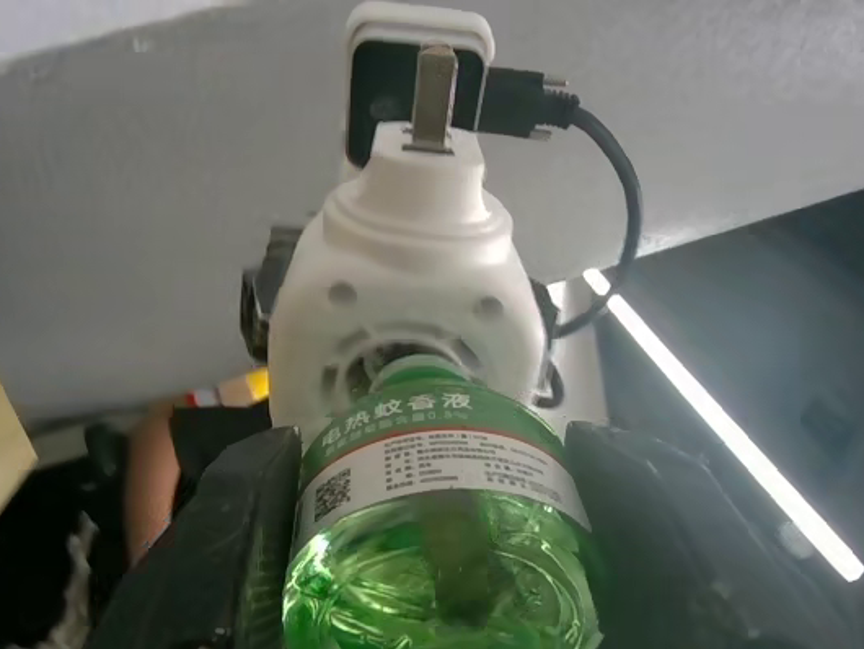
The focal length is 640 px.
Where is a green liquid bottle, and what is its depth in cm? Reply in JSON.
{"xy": [439, 594], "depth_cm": 8.1}
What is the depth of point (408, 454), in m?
0.08
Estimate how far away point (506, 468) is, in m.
0.08
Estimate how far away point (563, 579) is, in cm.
8.0
